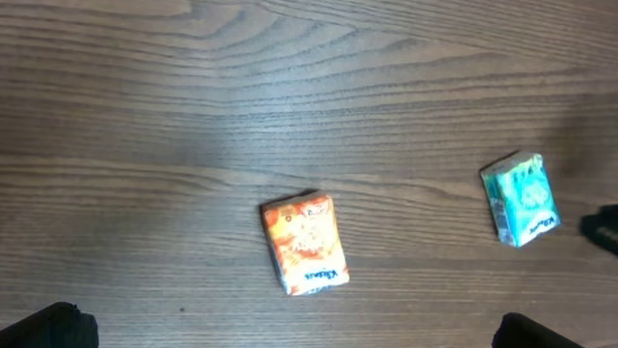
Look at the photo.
1. Depth to point x=471, y=145, please. Answer in centimeters. Number only.
39.4
2. Depth to point x=211, y=168, please. Answer in centimeters. Number only.
33.0
3. Depth to point x=550, y=222, please. Answer in centimeters. Number only.
39.3
4. Depth to point x=142, y=119, please. Answer in centimeters. Number only.
31.1
5. Depth to point x=285, y=111, please. Answer in centimeters. Number only.
34.1
6. Depth to point x=294, y=199, please. Answer in centimeters. Number only.
33.0
7. Could you tell me how far apart point x=142, y=119 and point x=550, y=222 really are (centimeters)? Number only.
36.0
